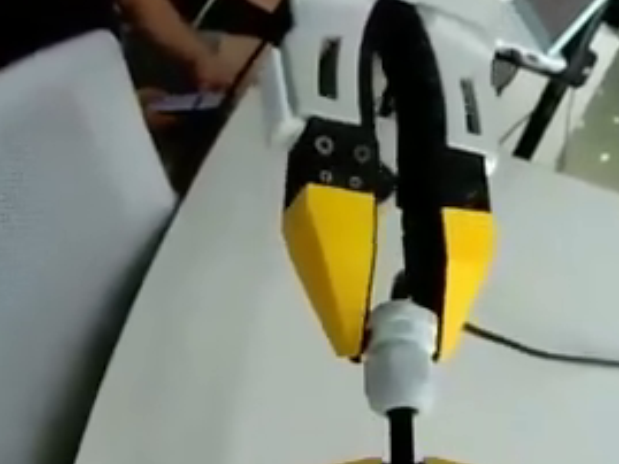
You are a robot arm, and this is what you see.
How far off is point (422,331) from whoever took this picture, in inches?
About 5.0 inches
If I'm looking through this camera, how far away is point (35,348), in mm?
About 274 millimeters
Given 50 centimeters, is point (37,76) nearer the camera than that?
Yep
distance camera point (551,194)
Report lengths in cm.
About 56.1 centimeters
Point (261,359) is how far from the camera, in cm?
About 32.8 centimeters
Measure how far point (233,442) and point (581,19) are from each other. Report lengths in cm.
About 54.4 centimeters
